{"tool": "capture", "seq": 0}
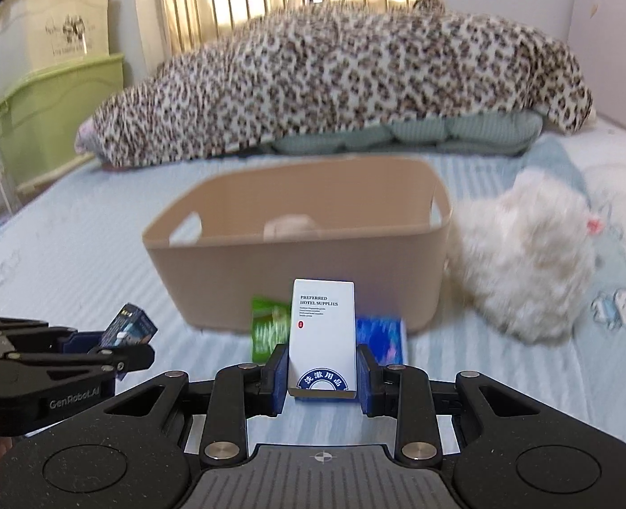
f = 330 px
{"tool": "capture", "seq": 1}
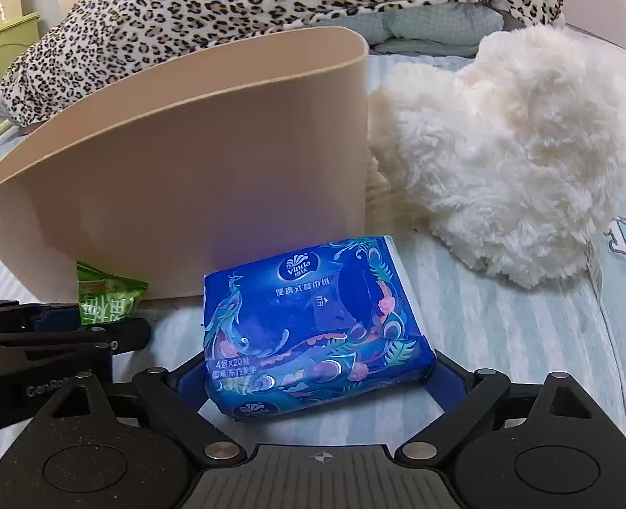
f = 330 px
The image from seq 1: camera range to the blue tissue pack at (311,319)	12.1 cm
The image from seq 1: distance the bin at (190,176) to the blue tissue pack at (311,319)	7.4 cm
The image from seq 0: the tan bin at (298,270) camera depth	26.8 cm
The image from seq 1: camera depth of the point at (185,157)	11.9 cm
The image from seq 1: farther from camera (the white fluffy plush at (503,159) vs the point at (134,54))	The point at (134,54)
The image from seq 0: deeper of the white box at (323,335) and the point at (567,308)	The point at (567,308)
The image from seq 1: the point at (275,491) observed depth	4.6 cm
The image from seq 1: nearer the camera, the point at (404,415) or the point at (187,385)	The point at (187,385)
